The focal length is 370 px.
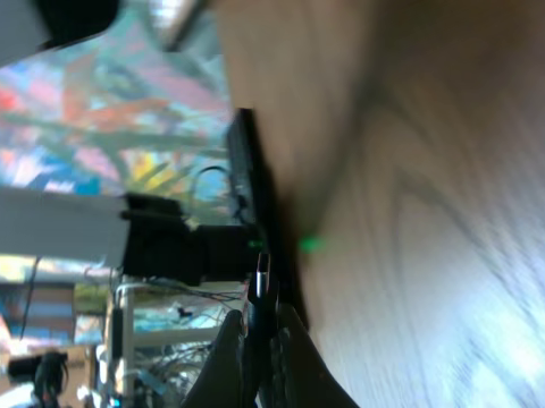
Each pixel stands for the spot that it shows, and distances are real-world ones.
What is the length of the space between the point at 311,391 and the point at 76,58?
2.999 feet

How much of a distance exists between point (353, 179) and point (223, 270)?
0.515 ft

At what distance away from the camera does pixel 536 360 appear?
0.188 meters

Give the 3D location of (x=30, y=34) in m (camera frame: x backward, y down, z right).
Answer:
(-0.244, -0.118, -0.169)

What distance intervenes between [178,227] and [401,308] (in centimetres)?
20.3

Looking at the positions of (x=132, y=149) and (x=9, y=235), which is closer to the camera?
(x=9, y=235)

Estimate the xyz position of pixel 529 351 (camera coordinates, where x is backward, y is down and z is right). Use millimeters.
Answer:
(-190, 74, 128)

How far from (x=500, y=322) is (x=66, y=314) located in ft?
7.611

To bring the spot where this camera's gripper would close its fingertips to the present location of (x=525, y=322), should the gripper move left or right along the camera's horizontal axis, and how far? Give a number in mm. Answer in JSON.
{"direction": "right", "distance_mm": 133}

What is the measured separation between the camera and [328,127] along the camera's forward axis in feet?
1.149

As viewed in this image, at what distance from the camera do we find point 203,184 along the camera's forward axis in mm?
1309

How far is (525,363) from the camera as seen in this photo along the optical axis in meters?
0.191

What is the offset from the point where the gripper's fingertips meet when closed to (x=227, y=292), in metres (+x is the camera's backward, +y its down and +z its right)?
(-0.283, 0.057, -0.040)

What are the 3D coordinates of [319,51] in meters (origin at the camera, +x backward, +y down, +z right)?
(-0.369, -0.152, 0.046)

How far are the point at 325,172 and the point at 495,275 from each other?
0.571 feet

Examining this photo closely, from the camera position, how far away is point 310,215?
1.211 feet

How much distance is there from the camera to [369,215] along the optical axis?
296 millimetres

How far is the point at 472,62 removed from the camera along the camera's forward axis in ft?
0.742

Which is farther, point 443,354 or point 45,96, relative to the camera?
point 45,96

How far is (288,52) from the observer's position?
0.426 m

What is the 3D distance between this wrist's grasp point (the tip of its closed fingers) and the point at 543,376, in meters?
0.170

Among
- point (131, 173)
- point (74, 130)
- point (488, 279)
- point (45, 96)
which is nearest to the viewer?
point (488, 279)

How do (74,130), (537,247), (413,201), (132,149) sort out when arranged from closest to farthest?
(537,247)
(413,201)
(74,130)
(132,149)

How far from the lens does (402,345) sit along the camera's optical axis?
0.850 ft

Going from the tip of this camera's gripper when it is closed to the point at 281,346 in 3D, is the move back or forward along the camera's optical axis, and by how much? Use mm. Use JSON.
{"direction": "back", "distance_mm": 22}

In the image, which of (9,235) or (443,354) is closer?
(443,354)

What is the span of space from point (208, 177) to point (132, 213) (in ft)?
3.171
